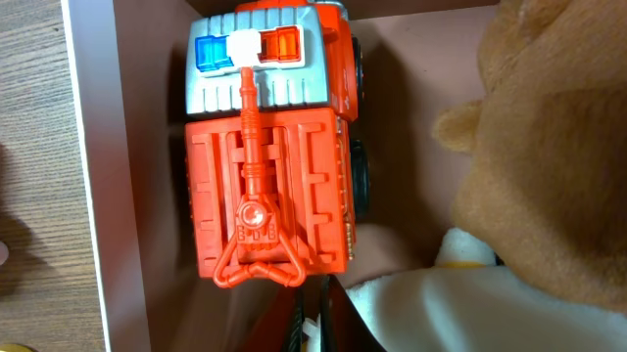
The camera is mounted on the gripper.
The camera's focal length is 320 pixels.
[request] The spot at (160, 311) — depth?
A: 20 mm B: 43 mm C: 198 mm D: 92 mm
[reply] D
[request] Quick check: how far is the spot at (455, 178) from the spot at (196, 109)?
A: 58 mm B: 29 mm C: 115 mm
[reply] C
[request] Estimate the distance between the camera and the spot at (455, 178).
A: 147 mm B: 76 mm
[reply] A
[request] Taking depth into account, what's the distance between the spot at (536, 105) and the spot at (333, 162)?
A: 61 mm B: 107 mm
[reply] A
[request] Judging from the image, how far is the spot at (66, 220) from the spot at (160, 311)?
A: 81 mm B: 127 mm
[reply] B
